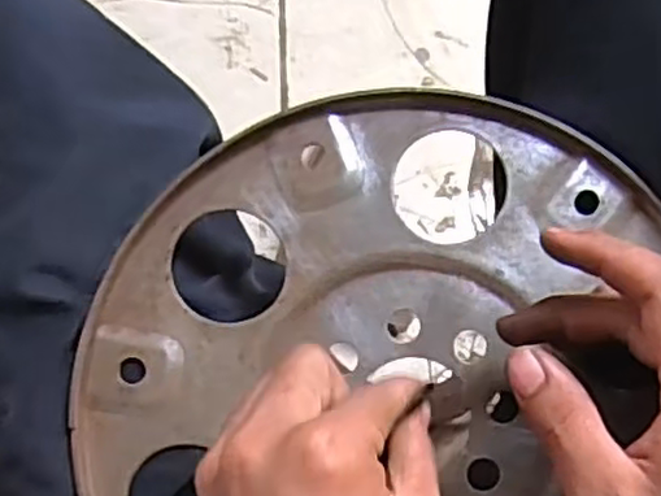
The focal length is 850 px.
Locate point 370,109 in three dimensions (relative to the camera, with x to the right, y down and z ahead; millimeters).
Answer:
(19, -57, 366)

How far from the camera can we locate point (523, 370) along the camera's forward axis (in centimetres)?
29.3

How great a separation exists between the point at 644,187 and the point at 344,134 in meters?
0.127

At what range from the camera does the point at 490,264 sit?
0.350 m

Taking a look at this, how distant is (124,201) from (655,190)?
0.222 meters

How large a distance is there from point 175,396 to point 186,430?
0.048 feet

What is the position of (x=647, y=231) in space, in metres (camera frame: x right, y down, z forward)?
(0.134, -0.007, 0.345)

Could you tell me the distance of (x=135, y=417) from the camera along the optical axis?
0.353 m

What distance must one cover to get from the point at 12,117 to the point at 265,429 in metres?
0.180

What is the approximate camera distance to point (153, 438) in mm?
351

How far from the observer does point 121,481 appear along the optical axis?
34.9 cm

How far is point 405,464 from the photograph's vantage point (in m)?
0.307

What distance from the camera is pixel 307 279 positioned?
357 mm

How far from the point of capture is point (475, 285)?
13.91 inches

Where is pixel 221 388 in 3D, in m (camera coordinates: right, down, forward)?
(-0.043, 0.059, 0.354)

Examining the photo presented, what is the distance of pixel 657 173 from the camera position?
0.337 meters
